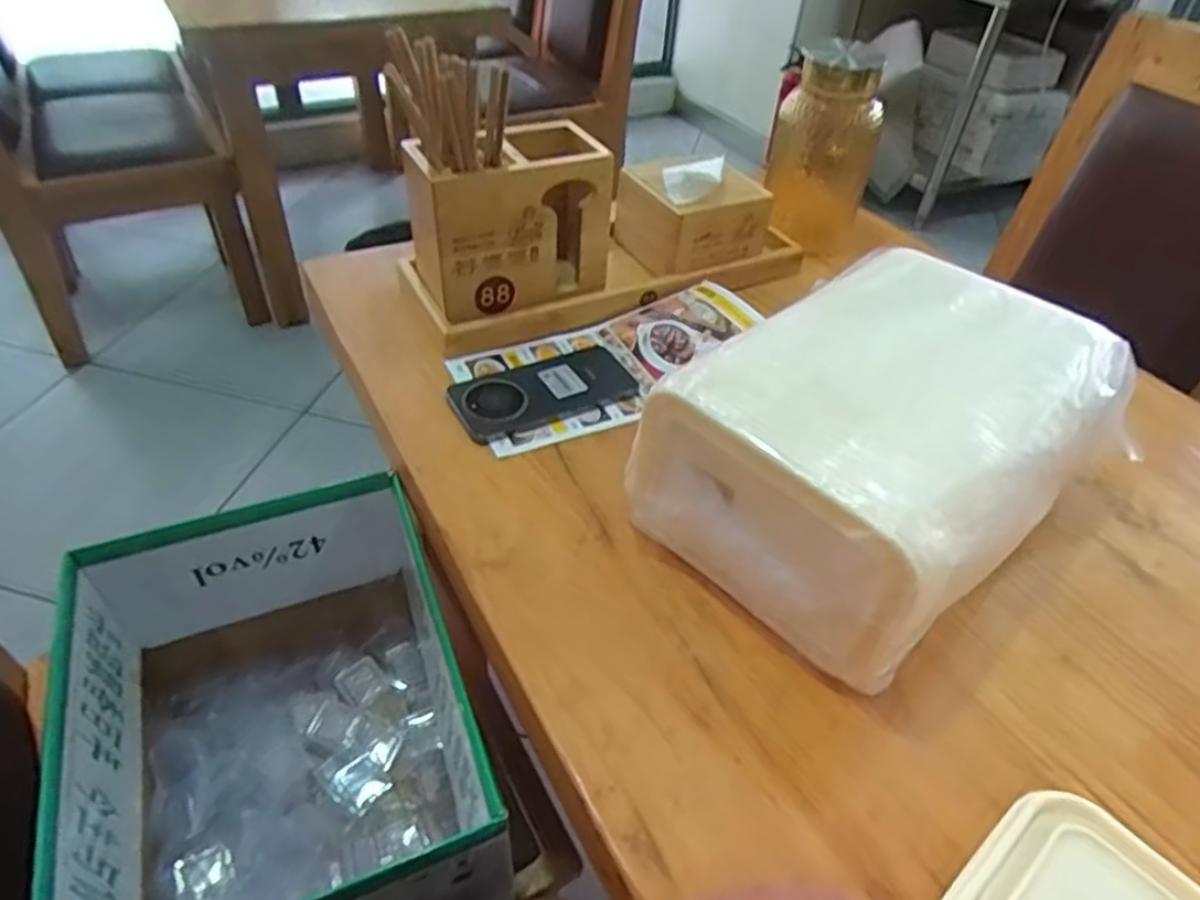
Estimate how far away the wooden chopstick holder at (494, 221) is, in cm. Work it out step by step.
Edge pixels: (410, 221), (611, 221)
True size ≈ 18.7 cm
Apparent size = 611 - 410 = 201 px
Focal length ≈ 730 px
Distance from the camera = focal length · true size / apparent size = 730 · 18.7 / 201 = 67.9 cm
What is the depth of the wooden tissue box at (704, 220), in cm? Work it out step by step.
Edge pixels: (614, 217), (770, 217)
True size ≈ 16.4 cm
Apparent size = 770 - 614 = 156 px
Distance from the camera = focal length · true size / apparent size = 730 · 16.4 / 156 = 76.7 cm
